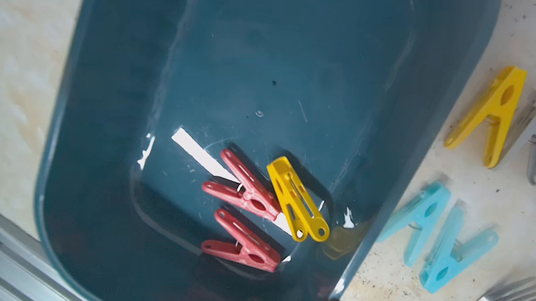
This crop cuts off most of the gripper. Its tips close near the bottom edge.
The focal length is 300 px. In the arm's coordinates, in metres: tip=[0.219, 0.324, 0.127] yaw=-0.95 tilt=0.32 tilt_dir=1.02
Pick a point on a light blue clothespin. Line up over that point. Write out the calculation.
Light blue clothespin: pixel (422, 210)
Spot straight below the gripper: (316, 182)
Error right in the image ≈ 0.069 m
Error up in the image ≈ -0.015 m
Image right, in the arm's axes = (cos(yaw), sin(yaw)) = (cos(-0.95), sin(-0.95)) = (0.582, -0.813)
Image up, in the arm's axes = (-sin(yaw), cos(yaw)) = (0.813, 0.582)
Move = error right × image right + error up × image up = 0.069 × (0.582, -0.813) + (-0.015) × (0.813, 0.582) = (0.028, -0.065) m
Target = tip + move = (0.219, 0.324) + (0.028, -0.065) = (0.247, 0.259) m
Distance to move = √(0.028² + (-0.065)²) = 0.071 m
Lined up before moving (within 0.02 m)? 0.071 ≥ 0.02, so no
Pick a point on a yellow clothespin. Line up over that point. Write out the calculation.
Yellow clothespin: pixel (496, 105)
Spot straight below the gripper: (316, 182)
Error right in the image ≈ 0.103 m
Error up in the image ≈ 0.050 m
Image right, in the arm's axes = (cos(yaw), sin(yaw)) = (cos(-0.95), sin(-0.95)) = (0.582, -0.813)
Image up, in the arm's axes = (-sin(yaw), cos(yaw)) = (0.813, 0.582)
Move = error right × image right + error up × image up = 0.103 × (0.582, -0.813) + 0.050 × (0.813, 0.582) = (0.101, -0.055) m
Target = tip + move = (0.219, 0.324) + (0.101, -0.055) = (0.320, 0.269) m
Distance to move = √(0.101² + (-0.055)²) = 0.115 m
Lined up before moving (within 0.02 m)? 0.115 ≥ 0.02, so no
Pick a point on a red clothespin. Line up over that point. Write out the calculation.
Red clothespin: pixel (251, 253)
Spot straight below the gripper: (316, 182)
Error right in the image ≈ -0.044 m
Error up in the image ≈ -0.047 m
Image right, in the arm's axes = (cos(yaw), sin(yaw)) = (cos(-0.95), sin(-0.95)) = (0.582, -0.813)
Image up, in the arm's axes = (-sin(yaw), cos(yaw)) = (0.813, 0.582)
Move = error right × image right + error up × image up = -0.044 × (0.582, -0.813) + (-0.047) × (0.813, 0.582) = (-0.064, 0.008) m
Target = tip + move = (0.219, 0.324) + (-0.064, 0.008) = (0.155, 0.332) m
Distance to move = √((-0.064)² + 0.008²) = 0.064 m
Lined up before moving (within 0.02 m)? 0.064 ≥ 0.02, so no
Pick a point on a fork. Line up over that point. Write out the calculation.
Fork: pixel (516, 297)
Spot straight below the gripper: (316, 182)
Error right in the image ≈ 0.137 m
Error up in the image ≈ -0.072 m
Image right, in the arm's axes = (cos(yaw), sin(yaw)) = (cos(-0.95), sin(-0.95)) = (0.582, -0.813)
Image up, in the arm's axes = (-sin(yaw), cos(yaw)) = (0.813, 0.582)
Move = error right × image right + error up × image up = 0.137 × (0.582, -0.813) + (-0.072) × (0.813, 0.582) = (0.021, -0.153) m
Target = tip + move = (0.219, 0.324) + (0.021, -0.153) = (0.240, 0.171) m
Distance to move = √(0.021² + (-0.153)²) = 0.154 m
Lined up before moving (within 0.02 m)? 0.154 ≥ 0.02, so no
